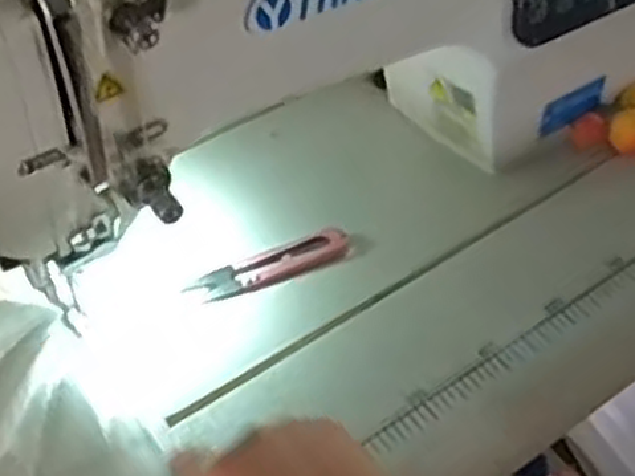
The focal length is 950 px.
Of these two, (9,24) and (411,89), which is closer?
(9,24)

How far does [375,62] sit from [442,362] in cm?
17.7

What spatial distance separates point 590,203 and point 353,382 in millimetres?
215

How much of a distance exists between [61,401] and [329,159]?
9.44 inches

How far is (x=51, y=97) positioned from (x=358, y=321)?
0.772 ft

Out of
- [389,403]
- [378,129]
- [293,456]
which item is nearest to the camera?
[293,456]

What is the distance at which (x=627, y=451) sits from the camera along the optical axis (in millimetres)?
1165

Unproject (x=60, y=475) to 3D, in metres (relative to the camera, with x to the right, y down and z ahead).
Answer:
(-0.124, 0.113, 0.469)

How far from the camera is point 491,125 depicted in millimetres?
578

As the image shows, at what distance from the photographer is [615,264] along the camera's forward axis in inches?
22.20

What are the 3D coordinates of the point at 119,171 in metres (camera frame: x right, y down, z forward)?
(-0.090, -0.030, 0.432)

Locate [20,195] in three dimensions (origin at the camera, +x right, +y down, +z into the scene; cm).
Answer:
(-13.2, -1.9, 41.9)

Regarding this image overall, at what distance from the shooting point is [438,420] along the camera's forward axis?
499 millimetres

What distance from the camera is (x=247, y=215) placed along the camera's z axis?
61.2 cm

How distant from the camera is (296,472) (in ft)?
1.328

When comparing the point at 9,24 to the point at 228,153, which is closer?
the point at 9,24

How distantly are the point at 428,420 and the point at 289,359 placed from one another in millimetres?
80

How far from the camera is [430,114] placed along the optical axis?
625 mm

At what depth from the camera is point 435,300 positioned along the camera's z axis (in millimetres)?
579

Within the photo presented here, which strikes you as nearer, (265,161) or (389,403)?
(389,403)

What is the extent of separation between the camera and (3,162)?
40.2 cm

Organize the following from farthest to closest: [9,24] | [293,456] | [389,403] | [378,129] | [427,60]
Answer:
[378,129]
[427,60]
[389,403]
[293,456]
[9,24]

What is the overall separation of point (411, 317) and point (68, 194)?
224 millimetres
